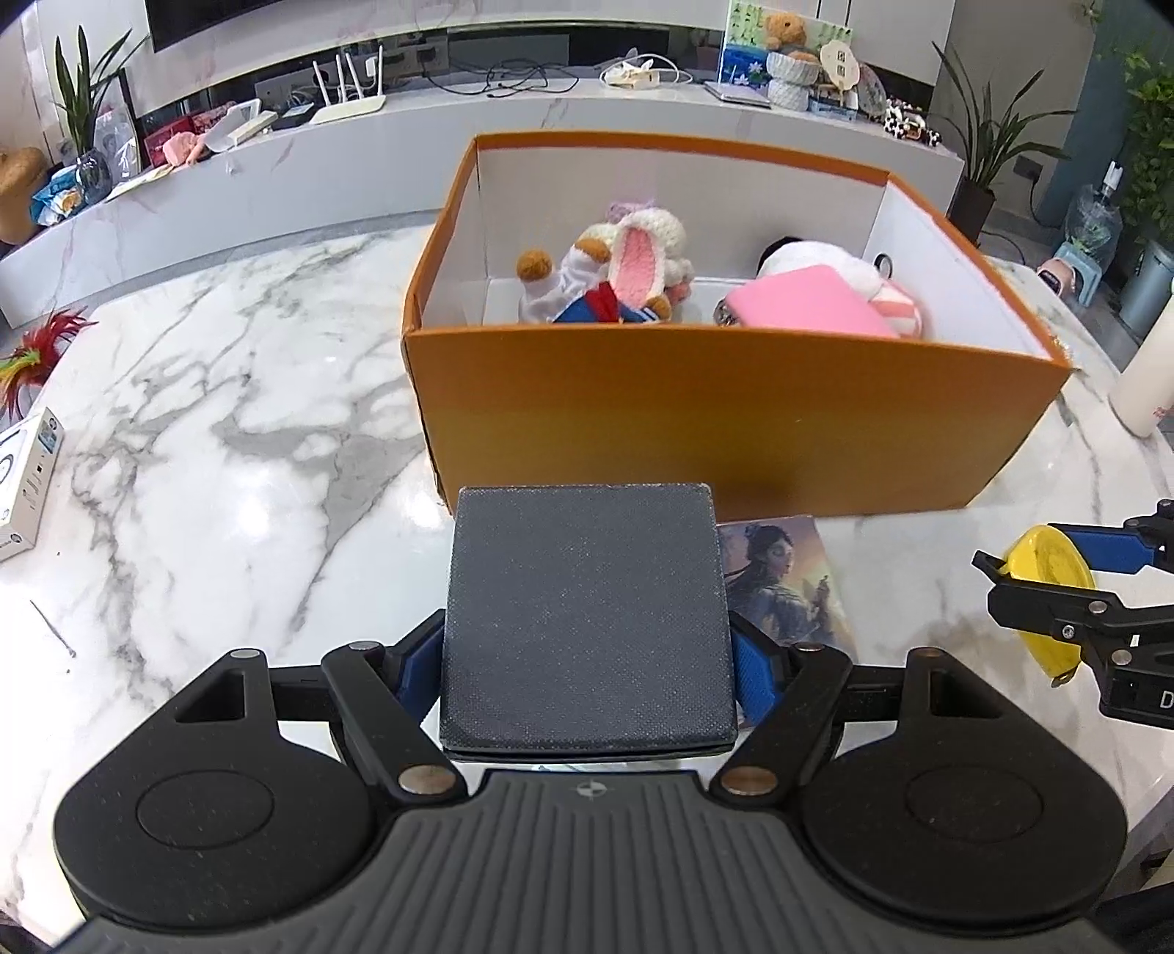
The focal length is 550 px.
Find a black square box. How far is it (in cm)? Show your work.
Position in the image: (587, 616)
Edges: (444, 625), (728, 621)
Span in pixels = sqrt((728 - 444)**2 + (625 - 621)**2) = 284 px
Physical span ~ 6.1 cm
Distance = focal length * physical span / span in pixels = 550 * 6.1 / 284 = 11.8 cm
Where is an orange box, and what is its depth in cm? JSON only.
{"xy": [734, 418], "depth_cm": 18.9}
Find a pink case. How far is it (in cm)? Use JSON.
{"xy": [807, 301], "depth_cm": 24.8}
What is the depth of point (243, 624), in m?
0.211
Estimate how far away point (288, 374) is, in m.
0.307
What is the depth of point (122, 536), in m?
0.234
